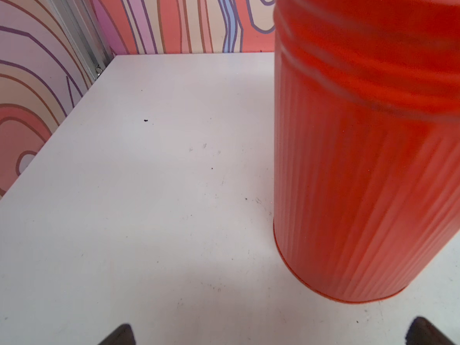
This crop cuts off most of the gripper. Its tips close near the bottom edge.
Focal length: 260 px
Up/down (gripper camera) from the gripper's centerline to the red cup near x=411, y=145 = up
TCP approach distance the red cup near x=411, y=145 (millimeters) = 5
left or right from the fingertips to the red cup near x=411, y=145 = right
